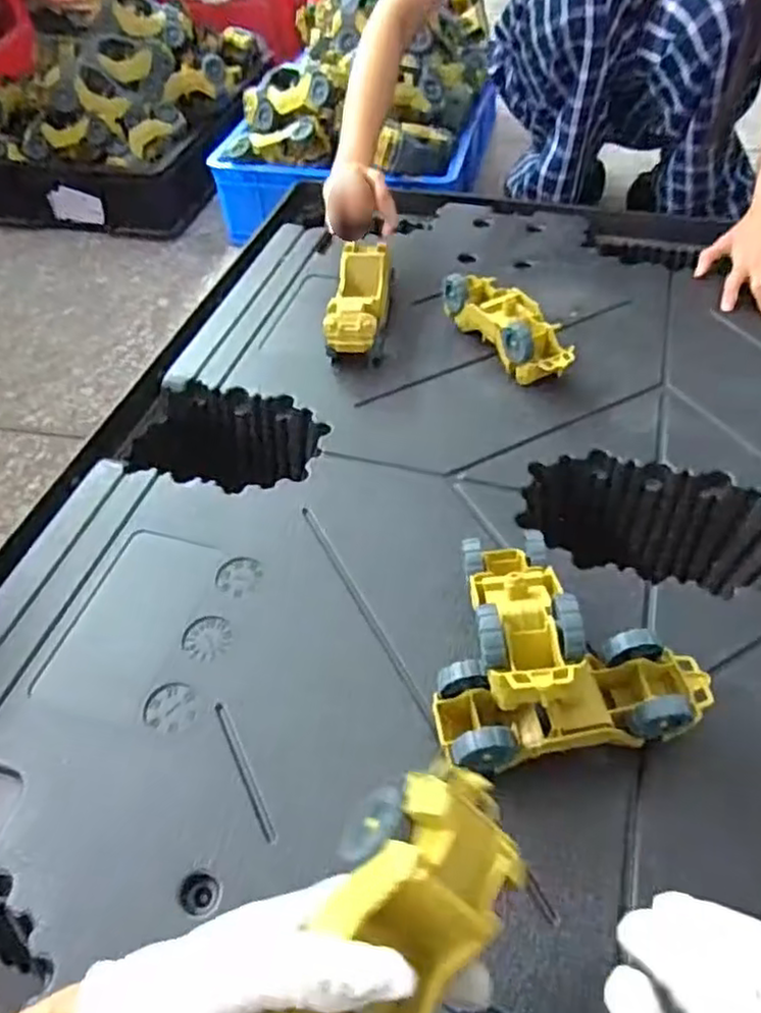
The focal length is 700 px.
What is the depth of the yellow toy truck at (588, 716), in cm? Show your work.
Endpoints: (435, 728), (706, 673)
Real size ≈ 18.4 cm
Apparent size = √((706 - 435)² + (728 - 673)²) = 277 px
Distance from the camera = focal length × real size / apparent size = 700 × 18.4 / 277 = 46.5 cm
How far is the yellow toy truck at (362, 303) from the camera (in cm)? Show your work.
Endpoints: (365, 241), (350, 357)
Real size ≈ 13.0 cm
Apparent size = √((365 - 350)² + (357 - 241)²) = 117 px
Distance from the camera = focal length × real size / apparent size = 700 × 13.0 / 117 = 77.8 cm
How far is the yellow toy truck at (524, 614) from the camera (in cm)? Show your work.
Endpoints: (513, 548), (545, 706)
Real size ≈ 10.8 cm
Apparent size = √((545 - 513)² + (706 - 548)²) = 161 px
Distance from the camera = focal length × real size / apparent size = 700 × 10.8 / 161 = 47.0 cm
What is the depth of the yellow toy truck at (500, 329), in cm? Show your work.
Endpoints: (451, 274), (561, 374)
Real size ≈ 15.8 cm
Apparent size = √((561 - 451)² + (374 - 274)²) = 149 px
Distance from the camera = focal length × real size / apparent size = 700 × 15.8 / 149 = 74.2 cm
